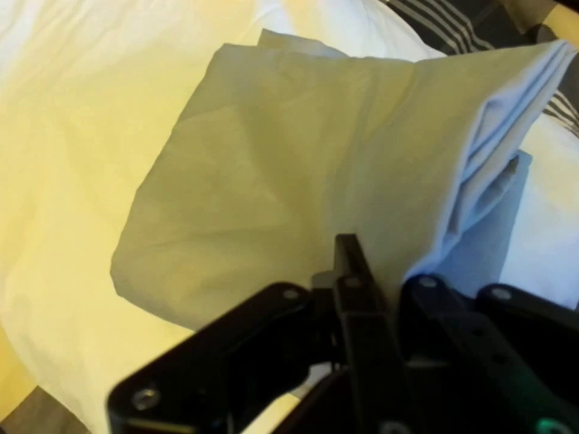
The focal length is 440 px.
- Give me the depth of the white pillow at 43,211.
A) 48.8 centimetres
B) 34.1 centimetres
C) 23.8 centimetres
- B
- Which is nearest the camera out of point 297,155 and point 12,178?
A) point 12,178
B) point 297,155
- B
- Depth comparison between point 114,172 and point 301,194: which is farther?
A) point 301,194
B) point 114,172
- B
